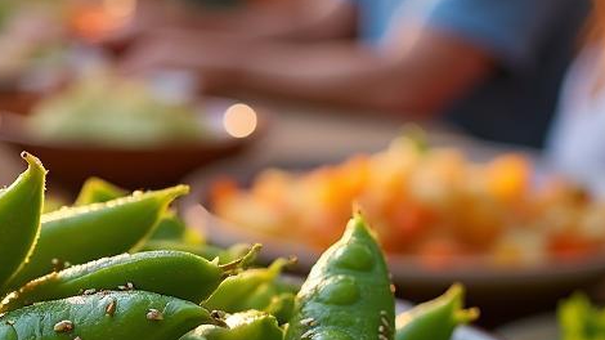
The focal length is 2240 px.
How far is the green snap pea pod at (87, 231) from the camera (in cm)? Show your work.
Opposite edges: (10, 287), (187, 188)
Real size ≈ 7.9 cm
Size in the image = sqrt((187 - 10)^2 + (287 - 188)^2) = 203 px
Depth = focal length * real size / size in the image = 2240 * 7.9 / 203 = 87.2 cm
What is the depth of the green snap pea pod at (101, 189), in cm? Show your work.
Opposite edges: (74, 202), (128, 194)
Real size ≈ 2.4 cm
Size in the image = sqrt((128 - 74)^2 + (202 - 194)^2) = 55 px
Depth = focal length * real size / size in the image = 2240 * 2.4 / 55 = 97.7 cm
